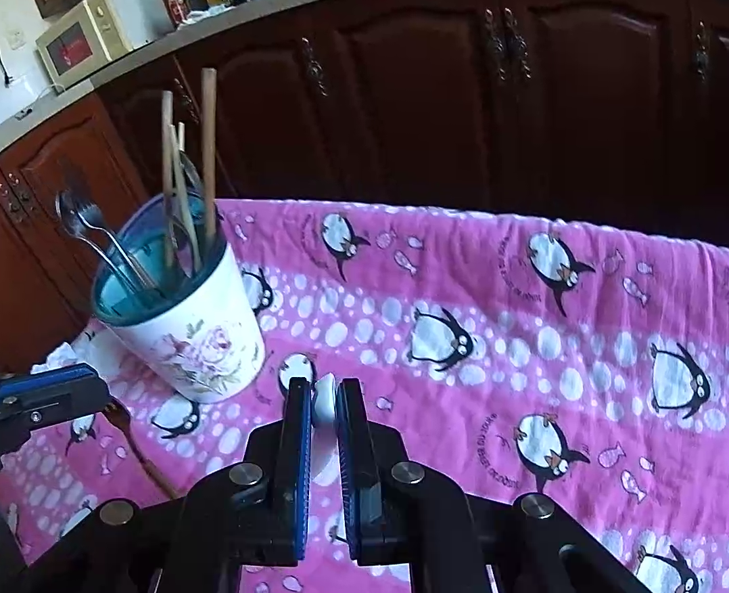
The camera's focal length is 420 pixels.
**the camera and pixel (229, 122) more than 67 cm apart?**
yes

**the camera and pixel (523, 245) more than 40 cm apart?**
no

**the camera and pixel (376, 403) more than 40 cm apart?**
no

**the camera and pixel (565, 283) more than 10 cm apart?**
yes

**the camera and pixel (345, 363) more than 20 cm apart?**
yes

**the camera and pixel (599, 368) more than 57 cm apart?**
no

